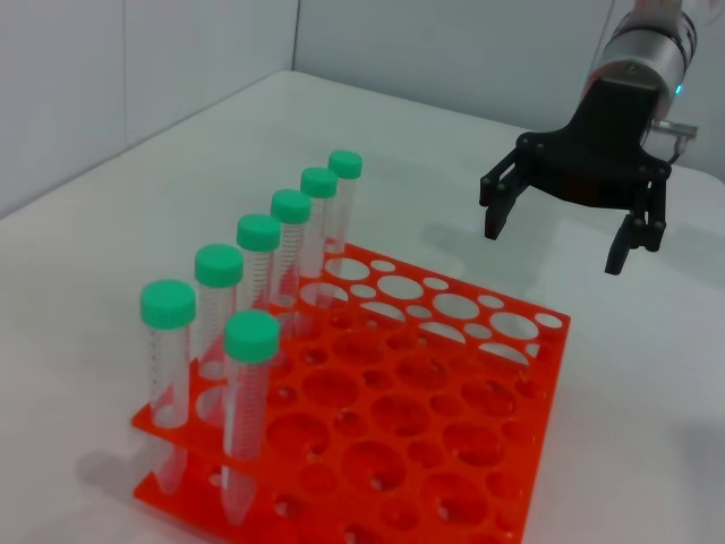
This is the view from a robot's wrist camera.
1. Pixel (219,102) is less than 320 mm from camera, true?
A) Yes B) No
B)
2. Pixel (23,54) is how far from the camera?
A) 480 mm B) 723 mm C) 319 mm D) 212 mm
A)
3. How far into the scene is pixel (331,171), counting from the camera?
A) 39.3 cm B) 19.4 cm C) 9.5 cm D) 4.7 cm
A)
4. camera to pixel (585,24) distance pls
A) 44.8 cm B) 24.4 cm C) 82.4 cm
C)
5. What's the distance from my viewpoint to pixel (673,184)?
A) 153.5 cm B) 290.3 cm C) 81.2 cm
C)
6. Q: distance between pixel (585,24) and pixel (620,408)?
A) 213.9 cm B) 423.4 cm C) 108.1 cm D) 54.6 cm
D)
